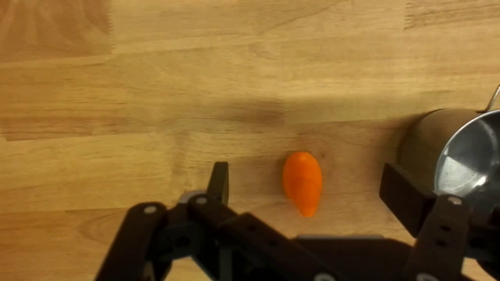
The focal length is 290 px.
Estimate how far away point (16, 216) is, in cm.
31.0
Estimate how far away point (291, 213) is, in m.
0.287
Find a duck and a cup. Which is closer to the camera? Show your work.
Duck: at (302, 180), depth ~ 25.6 cm
Cup: at (422, 144), depth ~ 23.1 cm
Compare the depths: 23.1 < 25.6
Closer to the camera: cup
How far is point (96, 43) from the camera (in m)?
0.273
